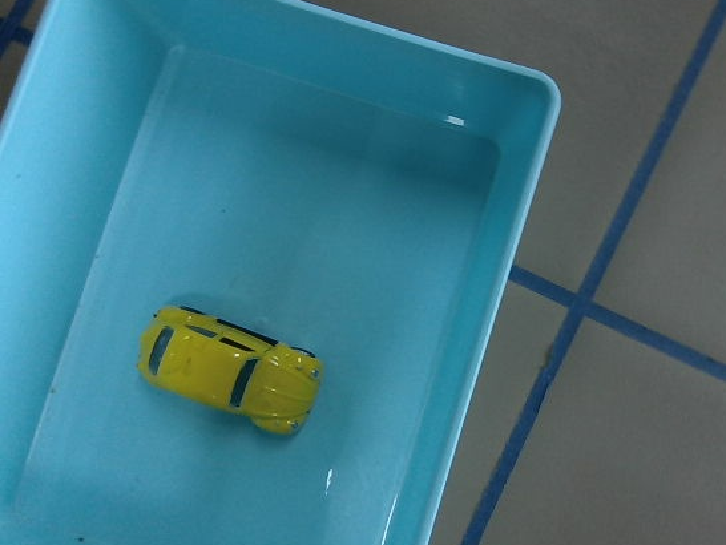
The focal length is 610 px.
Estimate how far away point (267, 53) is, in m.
0.367
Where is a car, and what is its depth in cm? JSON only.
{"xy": [226, 366], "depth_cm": 34.0}
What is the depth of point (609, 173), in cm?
39.3
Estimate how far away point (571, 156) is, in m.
0.394
